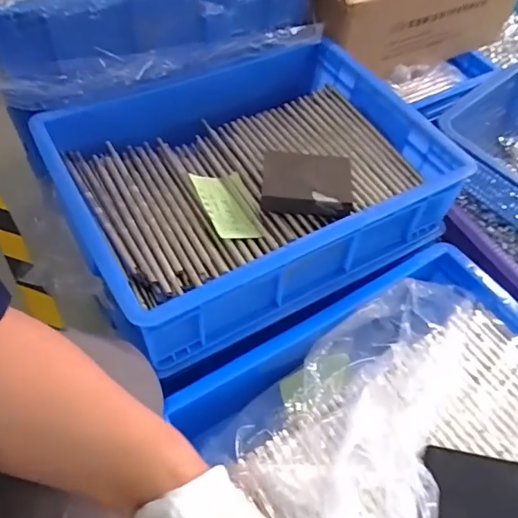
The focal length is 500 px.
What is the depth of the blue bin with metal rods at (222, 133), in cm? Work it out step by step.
Opposite edges: (109, 318), (455, 144)
Real span: about 45.2 cm
Apparent span = sqrt((455 - 109)^2 + (318 - 144)^2) = 387 px
Depth = focal length * real span / apparent span = 500 * 45.2 / 387 = 58.4 cm
